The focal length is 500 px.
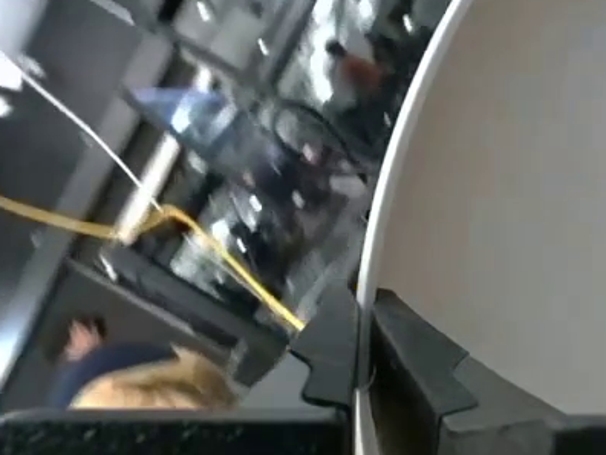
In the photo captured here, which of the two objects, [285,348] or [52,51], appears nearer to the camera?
[285,348]

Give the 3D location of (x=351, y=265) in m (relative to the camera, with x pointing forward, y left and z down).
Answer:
(0.880, -0.086, 0.068)

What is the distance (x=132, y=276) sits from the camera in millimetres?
897

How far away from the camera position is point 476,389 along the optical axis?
0.064 m

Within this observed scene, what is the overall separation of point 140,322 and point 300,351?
3131mm

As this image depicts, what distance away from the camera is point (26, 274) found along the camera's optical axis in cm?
294.3

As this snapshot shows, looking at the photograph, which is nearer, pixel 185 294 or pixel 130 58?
pixel 185 294

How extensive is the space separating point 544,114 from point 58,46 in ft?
10.377

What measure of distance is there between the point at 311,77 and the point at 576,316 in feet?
9.571

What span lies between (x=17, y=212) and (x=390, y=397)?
3.280 metres

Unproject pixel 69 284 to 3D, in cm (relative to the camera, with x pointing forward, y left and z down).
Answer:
(296.6, 140.6, 34.2)

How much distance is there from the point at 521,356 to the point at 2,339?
3.480 meters

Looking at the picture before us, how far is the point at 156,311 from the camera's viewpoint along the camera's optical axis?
299.3 centimetres

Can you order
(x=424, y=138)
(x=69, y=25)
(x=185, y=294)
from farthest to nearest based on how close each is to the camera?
(x=69, y=25) > (x=185, y=294) > (x=424, y=138)

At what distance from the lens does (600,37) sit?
12.1 cm

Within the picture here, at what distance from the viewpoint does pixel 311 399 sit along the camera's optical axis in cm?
6.2

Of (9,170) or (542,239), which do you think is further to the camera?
(9,170)

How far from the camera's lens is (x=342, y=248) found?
93.7 cm

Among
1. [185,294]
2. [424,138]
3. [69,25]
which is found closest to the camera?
[424,138]

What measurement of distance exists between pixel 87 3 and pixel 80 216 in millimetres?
1192

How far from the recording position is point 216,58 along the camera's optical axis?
284.9 centimetres

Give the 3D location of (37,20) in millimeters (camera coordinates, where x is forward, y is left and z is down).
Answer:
(2715, 1464, -1138)

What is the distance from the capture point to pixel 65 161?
2848 mm
